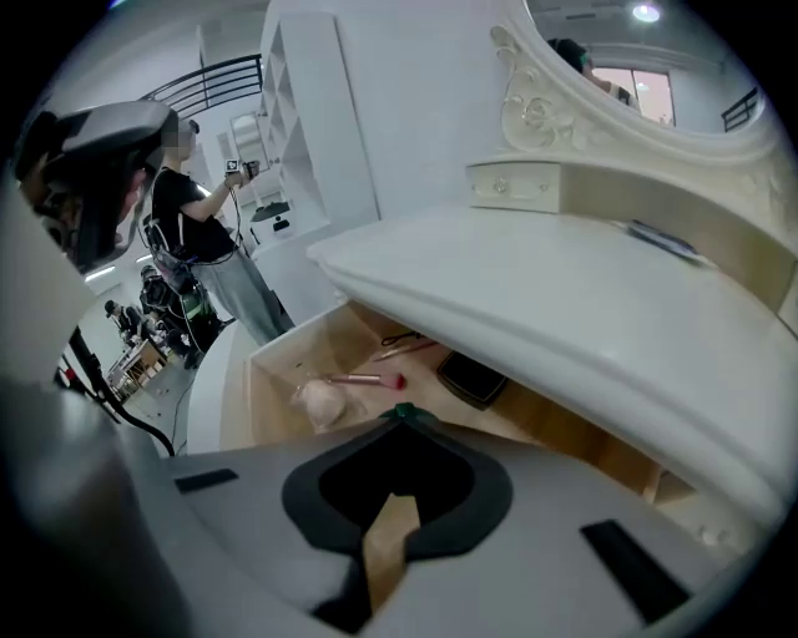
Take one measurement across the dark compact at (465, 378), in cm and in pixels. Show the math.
Actual span ≈ 6.5 cm
Opposite edges: (438, 365), (497, 395)
Span in pixels = √((497 − 438)² + (395 − 365)²) = 66 px
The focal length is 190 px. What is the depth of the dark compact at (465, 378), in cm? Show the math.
Depth = focal length × actual span / span in pixels = 190 × 6.5 / 66 = 18.7 cm
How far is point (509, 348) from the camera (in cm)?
6.5
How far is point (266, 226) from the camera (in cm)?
148.2
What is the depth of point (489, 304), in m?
0.078
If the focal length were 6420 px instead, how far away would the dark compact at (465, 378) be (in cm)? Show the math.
Depth = focal length × actual span / span in pixels = 6420 × 6.5 / 66 = 632.3 cm
